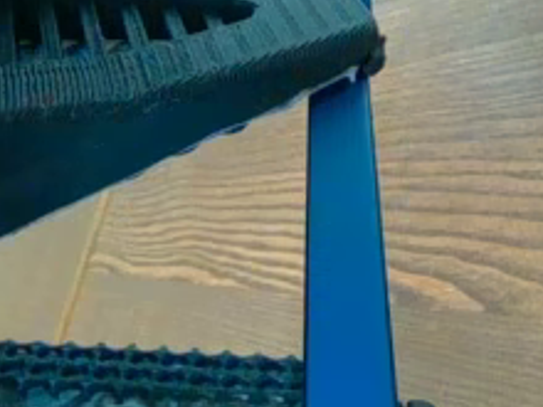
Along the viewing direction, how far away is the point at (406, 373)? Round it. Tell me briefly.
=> Looks like 38 centimeters.
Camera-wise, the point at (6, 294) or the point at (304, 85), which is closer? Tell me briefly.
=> The point at (304, 85) is in front.
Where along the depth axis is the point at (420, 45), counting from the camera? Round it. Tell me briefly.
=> 46 centimeters, roughly.
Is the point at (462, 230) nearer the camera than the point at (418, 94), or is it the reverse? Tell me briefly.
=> The point at (462, 230), I think.
